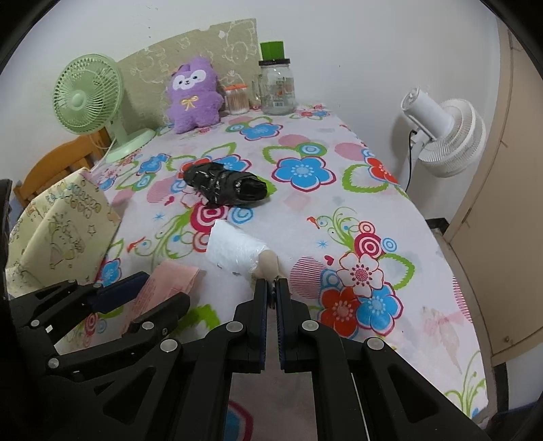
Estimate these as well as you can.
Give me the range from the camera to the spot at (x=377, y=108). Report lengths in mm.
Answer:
537 millimetres
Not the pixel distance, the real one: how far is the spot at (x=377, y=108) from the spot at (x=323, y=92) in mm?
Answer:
198 millimetres
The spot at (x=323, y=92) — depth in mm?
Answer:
510 millimetres
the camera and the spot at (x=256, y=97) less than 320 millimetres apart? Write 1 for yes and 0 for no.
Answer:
0
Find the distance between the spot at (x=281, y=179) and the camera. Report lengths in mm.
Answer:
254 millimetres
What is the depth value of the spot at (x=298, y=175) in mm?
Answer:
257 millimetres
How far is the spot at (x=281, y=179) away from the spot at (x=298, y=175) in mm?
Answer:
22 millimetres
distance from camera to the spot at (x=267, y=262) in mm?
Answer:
133 millimetres
